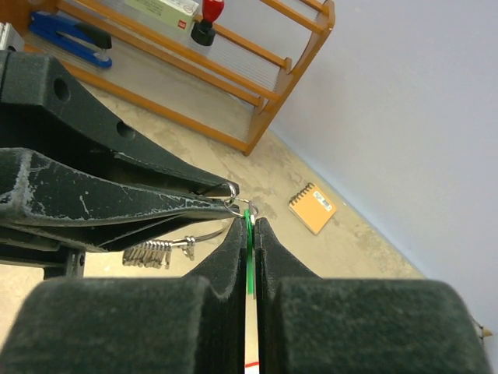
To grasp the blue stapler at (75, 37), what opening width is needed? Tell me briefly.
The blue stapler at (75, 37): about 6.3 cm.
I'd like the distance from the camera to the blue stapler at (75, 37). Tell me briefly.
Estimated at 57.8 cm.
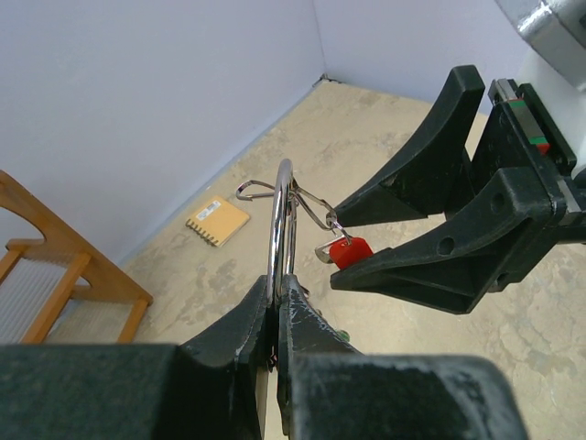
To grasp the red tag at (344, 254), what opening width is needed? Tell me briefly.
The red tag at (344, 254): about 1.4 cm.
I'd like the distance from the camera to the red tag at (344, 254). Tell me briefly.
Estimated at 20.2 cm.
